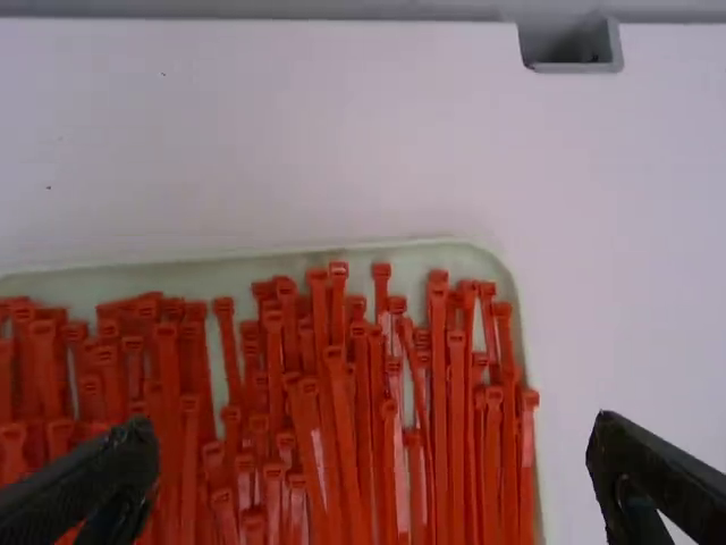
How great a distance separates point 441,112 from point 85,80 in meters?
0.182

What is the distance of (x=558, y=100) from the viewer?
26.0 cm

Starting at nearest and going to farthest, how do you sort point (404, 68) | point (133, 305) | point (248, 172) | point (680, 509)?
point (680, 509) → point (133, 305) → point (248, 172) → point (404, 68)

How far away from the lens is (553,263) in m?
0.248

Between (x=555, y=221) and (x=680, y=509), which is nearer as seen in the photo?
(x=680, y=509)

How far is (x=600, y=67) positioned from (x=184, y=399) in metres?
0.296

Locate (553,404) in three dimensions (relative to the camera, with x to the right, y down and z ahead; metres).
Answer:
(0.098, 0.069, 0.239)

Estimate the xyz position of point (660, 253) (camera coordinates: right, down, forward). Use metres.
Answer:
(0.171, -0.014, 0.261)

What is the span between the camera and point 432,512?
215 millimetres

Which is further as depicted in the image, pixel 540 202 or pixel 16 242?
pixel 540 202

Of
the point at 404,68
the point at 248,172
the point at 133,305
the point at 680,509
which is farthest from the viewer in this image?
the point at 404,68

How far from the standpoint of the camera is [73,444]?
7.44 inches

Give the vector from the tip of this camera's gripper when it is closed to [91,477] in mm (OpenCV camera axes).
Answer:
(-47, -1, -22)

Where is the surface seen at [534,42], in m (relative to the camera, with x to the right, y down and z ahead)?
(0.104, -0.151, 0.283)

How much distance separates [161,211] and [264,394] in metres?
0.102

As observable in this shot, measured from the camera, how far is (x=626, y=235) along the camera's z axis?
0.846 ft

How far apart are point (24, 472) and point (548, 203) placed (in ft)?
0.925

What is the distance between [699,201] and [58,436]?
1.189 ft

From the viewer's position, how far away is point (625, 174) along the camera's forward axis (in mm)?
262

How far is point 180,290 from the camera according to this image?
20.9 cm

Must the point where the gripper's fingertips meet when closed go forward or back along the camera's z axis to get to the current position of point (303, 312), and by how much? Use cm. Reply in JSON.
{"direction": "forward", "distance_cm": 12.1}

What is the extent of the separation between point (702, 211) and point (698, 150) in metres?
0.039

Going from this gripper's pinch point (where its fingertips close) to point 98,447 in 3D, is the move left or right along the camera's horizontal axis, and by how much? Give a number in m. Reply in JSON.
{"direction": "left", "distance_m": 0.048}

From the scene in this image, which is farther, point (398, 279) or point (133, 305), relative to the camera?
point (398, 279)

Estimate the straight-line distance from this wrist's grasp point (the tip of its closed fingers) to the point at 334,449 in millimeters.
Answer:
123

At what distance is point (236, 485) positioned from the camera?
0.202 m

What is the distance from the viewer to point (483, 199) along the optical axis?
0.245m
